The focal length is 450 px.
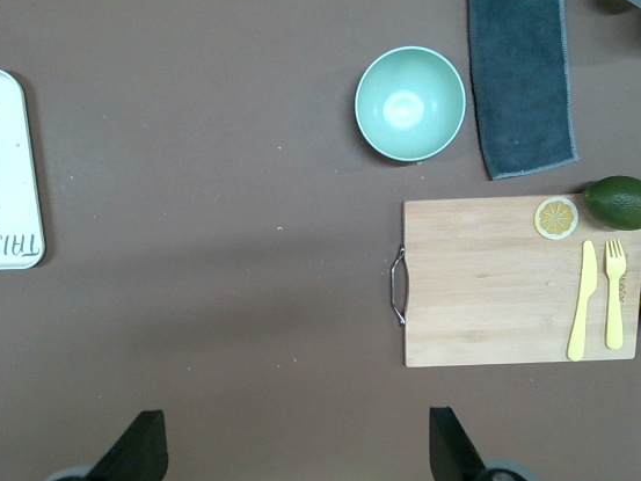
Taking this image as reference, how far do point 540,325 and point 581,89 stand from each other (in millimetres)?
322

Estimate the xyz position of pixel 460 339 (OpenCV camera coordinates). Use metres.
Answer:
(0.199, 0.140, 0.629)

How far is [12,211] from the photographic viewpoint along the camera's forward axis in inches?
24.45

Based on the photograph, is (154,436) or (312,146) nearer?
(154,436)

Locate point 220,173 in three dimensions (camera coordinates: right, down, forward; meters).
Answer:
(-0.134, -0.090, 0.608)

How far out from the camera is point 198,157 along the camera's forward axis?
0.606 meters

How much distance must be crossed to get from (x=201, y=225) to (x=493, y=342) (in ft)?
1.450

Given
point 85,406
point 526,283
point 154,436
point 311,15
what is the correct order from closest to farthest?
point 154,436 → point 311,15 → point 526,283 → point 85,406

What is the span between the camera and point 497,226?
23.80 inches

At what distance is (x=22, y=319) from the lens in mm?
647

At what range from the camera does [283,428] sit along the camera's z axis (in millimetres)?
664

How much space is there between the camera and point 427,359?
63.5 cm

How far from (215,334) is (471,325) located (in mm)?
365

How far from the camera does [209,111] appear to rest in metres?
0.597

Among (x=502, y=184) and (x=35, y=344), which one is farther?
(x=35, y=344)

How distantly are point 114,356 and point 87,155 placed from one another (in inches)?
11.30

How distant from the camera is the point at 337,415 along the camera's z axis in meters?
0.658

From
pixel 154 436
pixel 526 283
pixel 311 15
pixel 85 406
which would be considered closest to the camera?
pixel 154 436

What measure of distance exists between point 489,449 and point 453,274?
0.281 metres

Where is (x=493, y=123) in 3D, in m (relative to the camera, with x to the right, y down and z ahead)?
(0.227, -0.154, 0.588)

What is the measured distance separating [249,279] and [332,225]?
5.45 inches

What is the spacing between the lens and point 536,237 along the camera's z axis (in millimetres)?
605

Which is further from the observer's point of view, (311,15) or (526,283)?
(526,283)
